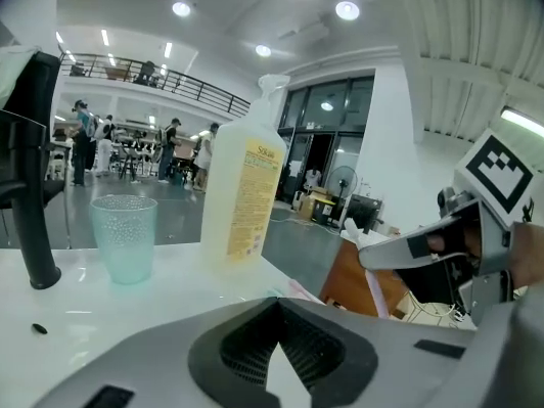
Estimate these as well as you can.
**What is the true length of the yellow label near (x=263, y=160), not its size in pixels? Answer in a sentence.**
The maximum extent of the yellow label near (x=263, y=160) is roughly 6.8 inches.

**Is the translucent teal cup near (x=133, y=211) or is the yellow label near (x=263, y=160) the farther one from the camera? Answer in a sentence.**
Looking at the translucent teal cup near (x=133, y=211) and the yellow label near (x=263, y=160), the one further back is the yellow label.

